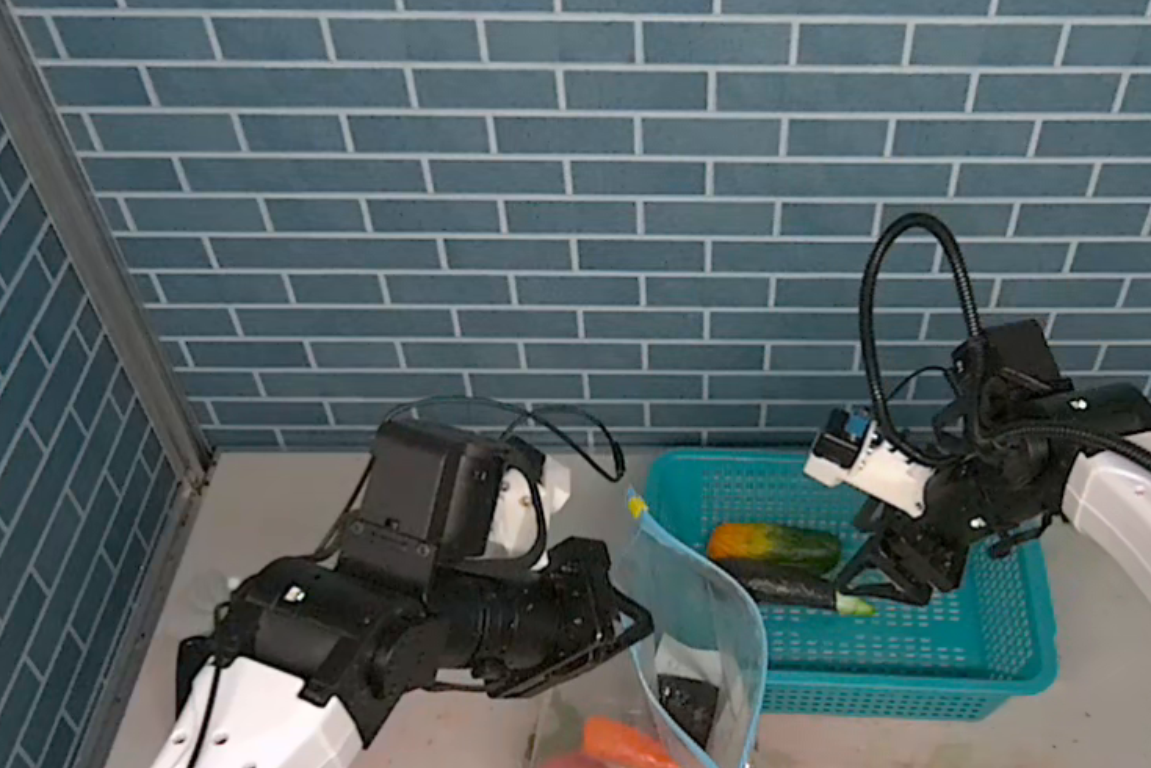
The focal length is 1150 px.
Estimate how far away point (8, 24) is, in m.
0.899
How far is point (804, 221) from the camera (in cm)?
104.9
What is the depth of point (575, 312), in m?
1.141
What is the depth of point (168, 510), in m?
1.243
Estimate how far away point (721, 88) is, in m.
0.951
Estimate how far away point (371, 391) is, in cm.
121.0
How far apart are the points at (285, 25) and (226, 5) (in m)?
0.045
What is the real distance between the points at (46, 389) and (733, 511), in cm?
62.3
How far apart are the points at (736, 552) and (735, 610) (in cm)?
33.1
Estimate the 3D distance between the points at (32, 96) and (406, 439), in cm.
63.3
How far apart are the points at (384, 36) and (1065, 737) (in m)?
0.822
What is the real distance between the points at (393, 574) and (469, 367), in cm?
66.8
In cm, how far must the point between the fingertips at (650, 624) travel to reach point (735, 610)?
7.0
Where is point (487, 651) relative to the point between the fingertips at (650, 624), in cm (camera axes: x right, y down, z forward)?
-8.2, 0.7, -12.4
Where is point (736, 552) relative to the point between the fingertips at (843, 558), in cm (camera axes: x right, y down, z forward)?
-8.0, -0.6, 18.1
